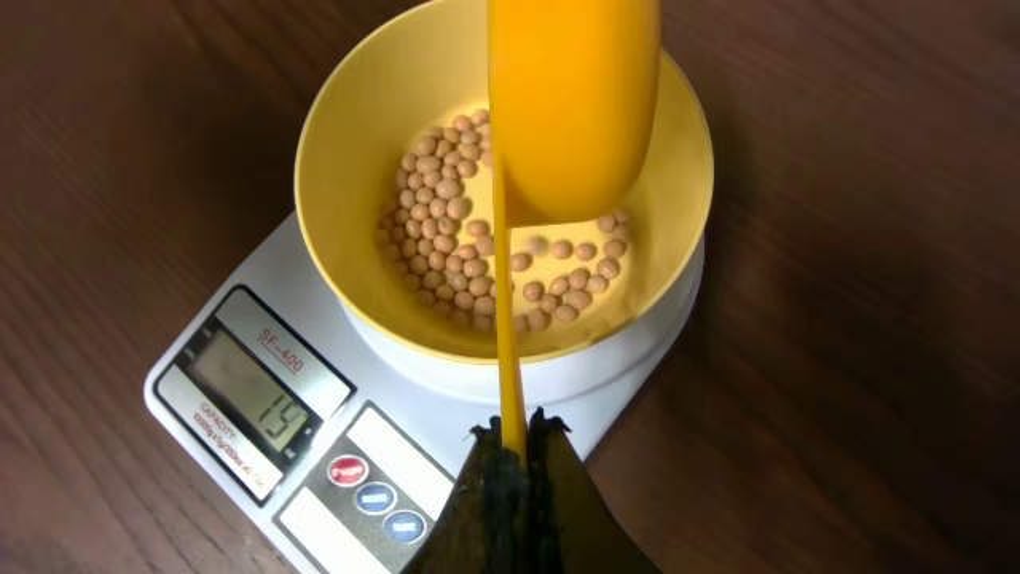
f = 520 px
Operator: Would someone who claims the display lies left of the image centre be mistaken?
Robot: no
Operator: If the hand sits mid-frame, which side of it, right or left, has more room to spare because of the display?
Robot: right
